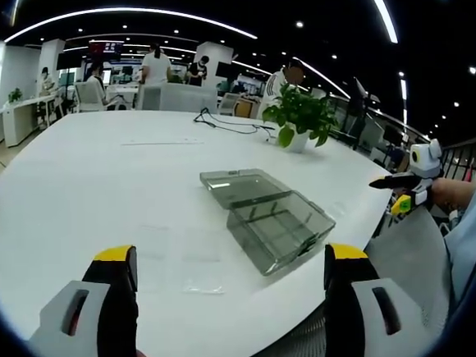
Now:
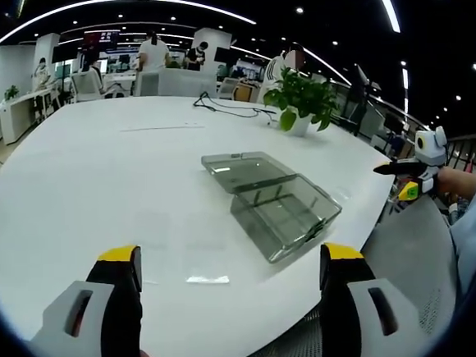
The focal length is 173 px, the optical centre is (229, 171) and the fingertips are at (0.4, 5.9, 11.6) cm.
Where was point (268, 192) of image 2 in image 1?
[264, 208]
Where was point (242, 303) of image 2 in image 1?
[236, 312]
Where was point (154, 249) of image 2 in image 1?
[151, 260]
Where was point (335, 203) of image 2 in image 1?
[329, 218]
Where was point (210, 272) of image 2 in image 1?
[206, 283]
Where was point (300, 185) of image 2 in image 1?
[295, 201]
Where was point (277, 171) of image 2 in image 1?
[273, 188]
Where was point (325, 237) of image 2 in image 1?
[318, 251]
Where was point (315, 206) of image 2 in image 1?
[309, 221]
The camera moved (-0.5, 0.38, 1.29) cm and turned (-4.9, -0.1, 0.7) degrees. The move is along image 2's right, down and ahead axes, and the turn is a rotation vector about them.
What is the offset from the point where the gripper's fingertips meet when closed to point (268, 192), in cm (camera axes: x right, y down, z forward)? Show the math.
Match in image 1: (264, 208)
Lens distortion: small
Without the rotation = (264, 208) rotated by (4.9, 0.1, -0.7) degrees = (264, 192)
Disparity in x = 264 − 268 = -4 px, too small to triangulate
Depth ≈ 29.7 cm
Right of the camera ≈ 7.0 cm
Down from the camera ≈ 3.7 cm
From the fingertips = (right, down, depth) − fingertips = (7.0, 3.7, 29.7) − (0.4, 5.9, 11.6) = (6.6, -2.2, 18.1) cm
Between the fingers? no
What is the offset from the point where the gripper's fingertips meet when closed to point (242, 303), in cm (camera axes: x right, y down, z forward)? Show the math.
Match in image 1: (236, 312)
Lens distortion: too large to triangulate
Depth ≈ 14.6 cm
Right of the camera ≈ 1.4 cm
Down from the camera ≈ 14.2 cm
From the fingertips = (right, down, depth) − fingertips = (1.4, 14.2, 14.6) − (0.4, 5.9, 11.6) = (1.0, 8.3, 3.0) cm
Between the fingers? no
